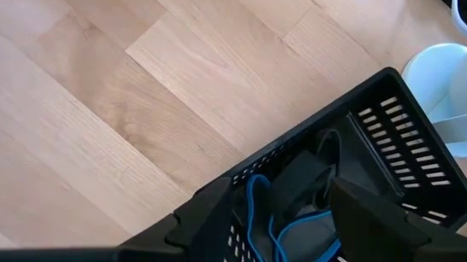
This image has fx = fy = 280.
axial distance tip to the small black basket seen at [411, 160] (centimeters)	9
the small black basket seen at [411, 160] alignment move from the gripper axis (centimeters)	right 10, then down 3
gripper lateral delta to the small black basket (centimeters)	right 10
